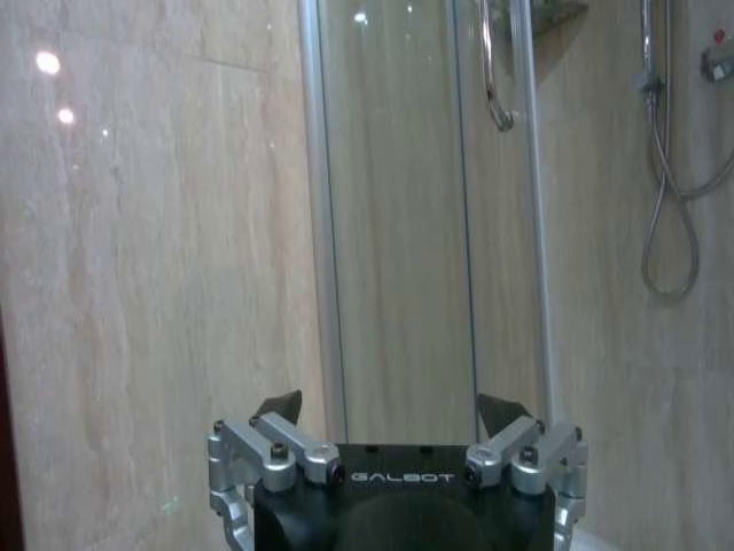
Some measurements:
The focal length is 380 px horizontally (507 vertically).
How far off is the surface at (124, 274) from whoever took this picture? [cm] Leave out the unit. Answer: 60.8
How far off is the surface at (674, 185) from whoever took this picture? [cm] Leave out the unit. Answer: 98.8
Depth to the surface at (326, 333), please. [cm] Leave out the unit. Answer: 79.7
